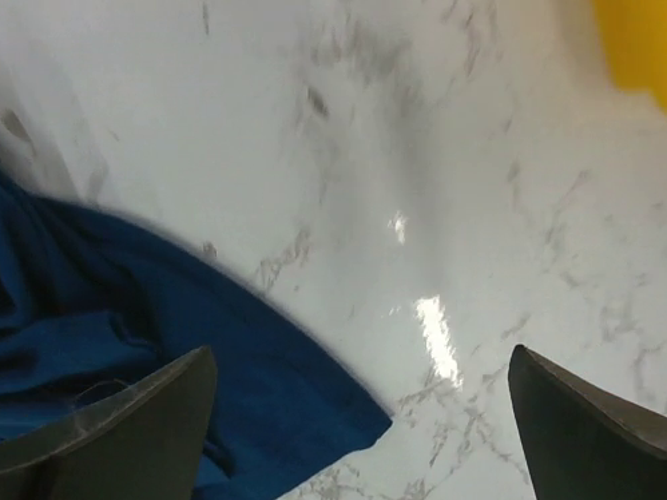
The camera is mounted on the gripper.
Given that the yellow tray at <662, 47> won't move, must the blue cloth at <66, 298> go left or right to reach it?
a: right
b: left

a

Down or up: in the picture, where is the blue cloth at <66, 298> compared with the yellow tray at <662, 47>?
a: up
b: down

b

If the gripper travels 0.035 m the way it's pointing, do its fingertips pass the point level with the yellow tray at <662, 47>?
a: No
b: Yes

a

